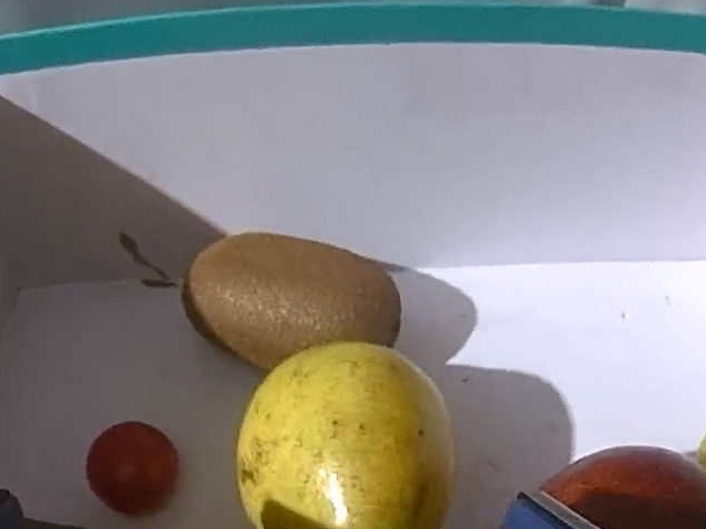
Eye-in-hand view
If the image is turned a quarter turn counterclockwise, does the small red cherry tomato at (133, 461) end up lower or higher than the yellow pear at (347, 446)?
lower

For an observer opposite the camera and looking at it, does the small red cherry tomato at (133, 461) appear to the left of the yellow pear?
no

